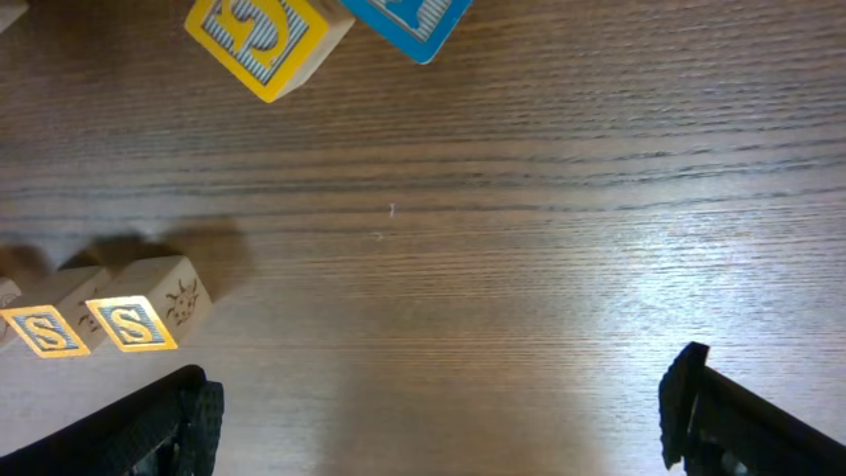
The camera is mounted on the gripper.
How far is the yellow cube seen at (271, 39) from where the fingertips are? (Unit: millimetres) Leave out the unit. 101
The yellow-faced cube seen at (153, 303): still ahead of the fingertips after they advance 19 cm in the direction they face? no
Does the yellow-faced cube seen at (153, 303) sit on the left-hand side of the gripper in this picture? yes
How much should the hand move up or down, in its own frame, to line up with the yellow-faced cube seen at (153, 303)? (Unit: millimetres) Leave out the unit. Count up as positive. -28
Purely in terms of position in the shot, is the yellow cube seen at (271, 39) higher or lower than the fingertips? higher
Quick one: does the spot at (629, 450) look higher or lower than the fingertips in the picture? lower
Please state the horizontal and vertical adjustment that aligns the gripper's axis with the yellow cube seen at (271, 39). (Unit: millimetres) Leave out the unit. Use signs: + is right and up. [-41, 72]
